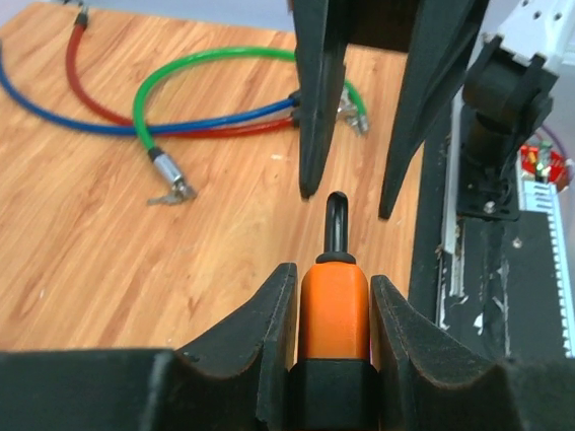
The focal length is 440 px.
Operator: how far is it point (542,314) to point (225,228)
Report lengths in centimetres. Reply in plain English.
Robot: Best guess: 33.6 centimetres.
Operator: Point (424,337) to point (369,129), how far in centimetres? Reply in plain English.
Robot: I get 51.7 centimetres.
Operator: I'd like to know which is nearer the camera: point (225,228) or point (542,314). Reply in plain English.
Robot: Point (542,314).
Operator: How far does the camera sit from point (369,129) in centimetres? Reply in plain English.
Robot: 57.7 centimetres, roughly.
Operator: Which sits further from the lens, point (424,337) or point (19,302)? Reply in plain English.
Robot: Point (19,302), I'd say.
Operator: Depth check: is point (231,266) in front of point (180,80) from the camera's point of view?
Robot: Yes.
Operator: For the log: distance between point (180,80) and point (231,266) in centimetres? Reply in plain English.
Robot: 33.9 centimetres or so.
